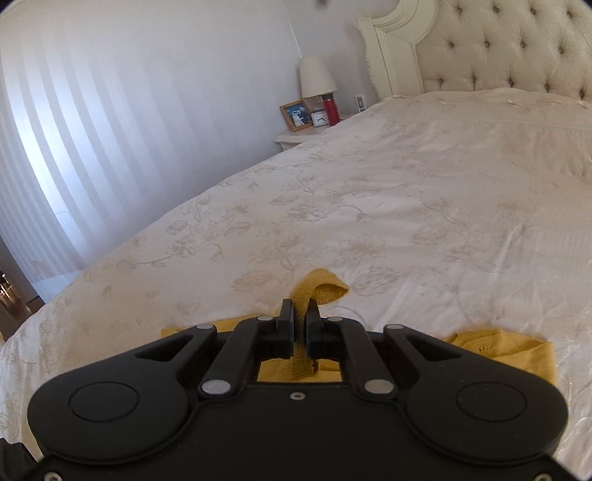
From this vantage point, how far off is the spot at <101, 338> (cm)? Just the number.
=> 41.3
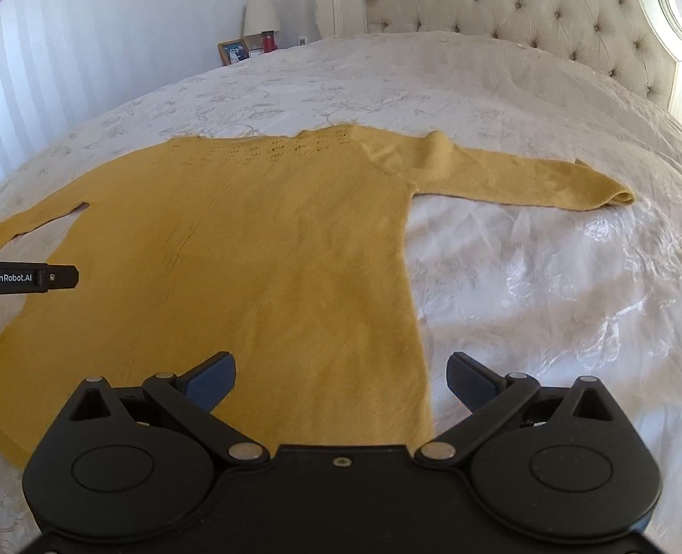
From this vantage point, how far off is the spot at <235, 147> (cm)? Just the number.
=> 41.9
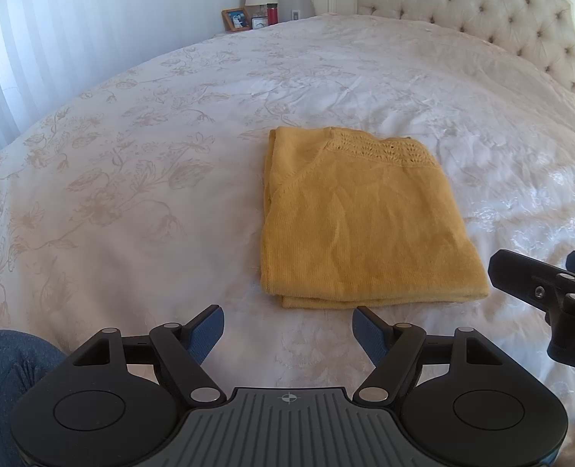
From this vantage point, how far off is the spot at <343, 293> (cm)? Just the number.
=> 22.9
